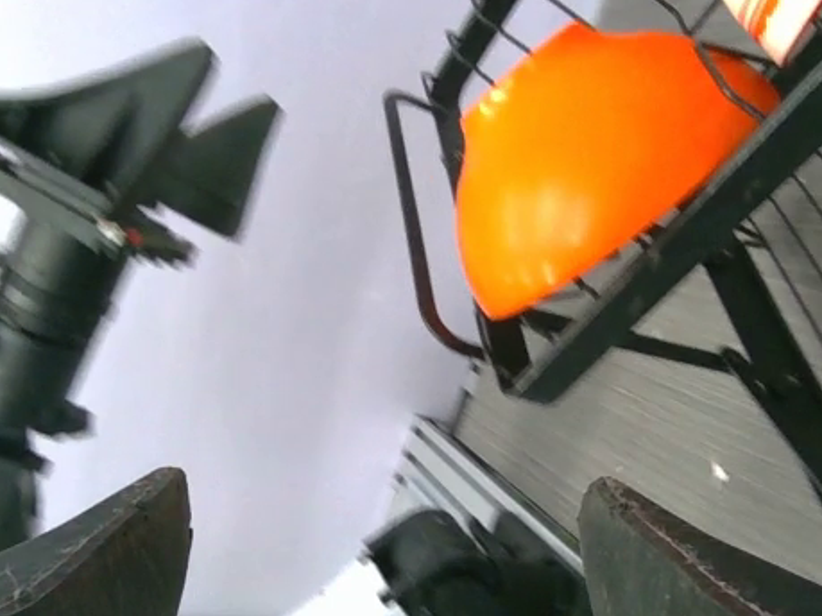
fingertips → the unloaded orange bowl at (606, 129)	12.6 centimeters
